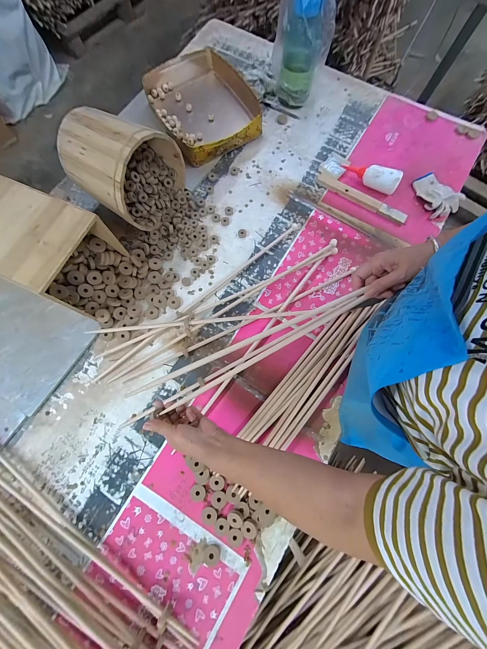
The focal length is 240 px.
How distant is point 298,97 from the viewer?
29.73 inches

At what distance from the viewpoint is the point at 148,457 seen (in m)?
0.563

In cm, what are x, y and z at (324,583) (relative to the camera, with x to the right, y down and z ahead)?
(20.0, 64.3, 58.8)

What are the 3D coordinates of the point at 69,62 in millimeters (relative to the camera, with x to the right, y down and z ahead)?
(-1215, -1832, 1658)

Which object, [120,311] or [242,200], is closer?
[120,311]

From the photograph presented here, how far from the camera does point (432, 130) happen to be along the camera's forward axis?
775 millimetres

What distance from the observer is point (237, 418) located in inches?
23.24

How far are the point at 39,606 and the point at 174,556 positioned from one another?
0.270 metres

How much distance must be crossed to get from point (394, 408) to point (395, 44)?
6.624 ft

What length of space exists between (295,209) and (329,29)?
45.2 cm

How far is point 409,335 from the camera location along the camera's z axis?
25.8 cm

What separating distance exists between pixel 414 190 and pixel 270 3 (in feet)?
3.647

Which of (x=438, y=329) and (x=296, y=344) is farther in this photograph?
(x=296, y=344)

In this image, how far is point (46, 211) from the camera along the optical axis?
495 mm

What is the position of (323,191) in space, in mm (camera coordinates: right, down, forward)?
(249, -412, 737)

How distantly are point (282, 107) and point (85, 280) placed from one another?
0.832 m

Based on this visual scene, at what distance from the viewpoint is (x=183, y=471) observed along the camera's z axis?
0.550 m

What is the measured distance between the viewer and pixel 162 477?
1.789 ft

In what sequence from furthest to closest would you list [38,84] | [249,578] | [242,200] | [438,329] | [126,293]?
1. [38,84]
2. [242,200]
3. [126,293]
4. [249,578]
5. [438,329]

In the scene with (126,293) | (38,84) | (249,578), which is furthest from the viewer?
(38,84)

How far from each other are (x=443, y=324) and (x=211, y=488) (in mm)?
553

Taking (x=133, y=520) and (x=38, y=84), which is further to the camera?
(x=38, y=84)

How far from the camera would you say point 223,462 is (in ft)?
1.192
